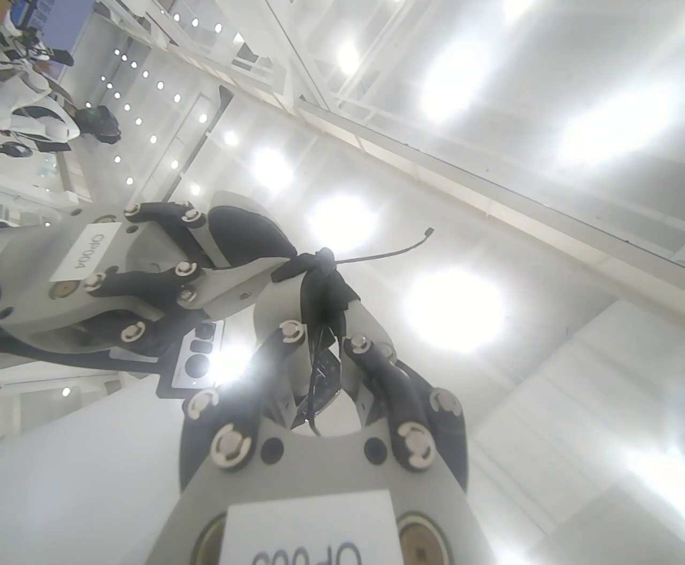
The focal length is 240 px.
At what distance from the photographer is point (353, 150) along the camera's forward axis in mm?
3339

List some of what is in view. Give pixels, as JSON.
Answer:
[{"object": "zip tie", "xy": [382, 255]}]

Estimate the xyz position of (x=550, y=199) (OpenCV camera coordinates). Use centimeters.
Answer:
(178.2, -64.9, 192.2)

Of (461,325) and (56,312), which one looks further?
(461,325)

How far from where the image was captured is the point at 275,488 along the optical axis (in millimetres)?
57

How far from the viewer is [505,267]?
7.855ft

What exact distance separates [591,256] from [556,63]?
1761mm

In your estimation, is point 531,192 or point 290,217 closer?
point 531,192

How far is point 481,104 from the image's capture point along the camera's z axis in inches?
97.16

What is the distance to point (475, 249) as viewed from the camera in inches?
100.67

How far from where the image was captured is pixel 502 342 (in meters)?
2.262

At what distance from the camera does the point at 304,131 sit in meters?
3.814

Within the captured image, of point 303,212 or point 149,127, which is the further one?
point 149,127

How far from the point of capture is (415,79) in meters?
2.786

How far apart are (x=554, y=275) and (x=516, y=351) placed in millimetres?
782

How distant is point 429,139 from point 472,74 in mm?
766

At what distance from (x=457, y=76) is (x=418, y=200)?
128.8 centimetres

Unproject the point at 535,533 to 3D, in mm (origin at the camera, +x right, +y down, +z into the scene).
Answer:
(1473, 1804, 1702)
